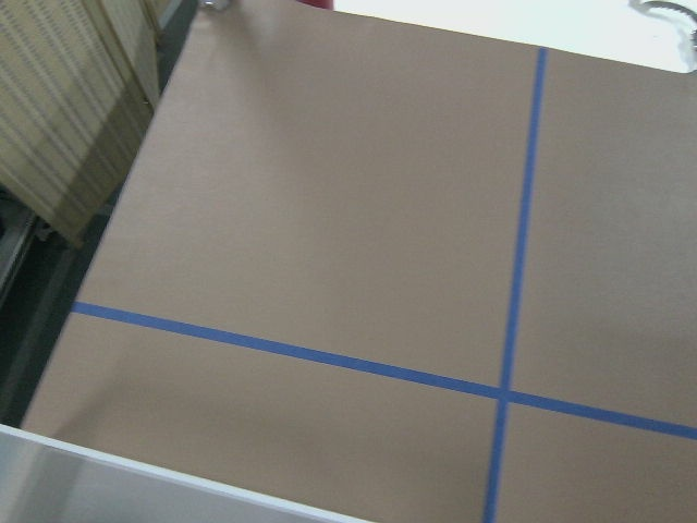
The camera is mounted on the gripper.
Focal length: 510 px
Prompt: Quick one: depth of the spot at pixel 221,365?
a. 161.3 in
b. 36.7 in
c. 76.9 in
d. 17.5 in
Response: d. 17.5 in

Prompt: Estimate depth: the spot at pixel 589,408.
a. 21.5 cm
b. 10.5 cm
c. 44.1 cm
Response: c. 44.1 cm

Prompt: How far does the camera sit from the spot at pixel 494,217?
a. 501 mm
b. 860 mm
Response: a. 501 mm

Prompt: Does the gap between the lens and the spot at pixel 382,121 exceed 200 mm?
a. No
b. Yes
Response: b. Yes

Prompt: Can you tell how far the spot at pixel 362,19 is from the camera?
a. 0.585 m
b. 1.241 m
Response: a. 0.585 m

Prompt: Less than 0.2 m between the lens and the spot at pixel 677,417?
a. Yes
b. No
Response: b. No

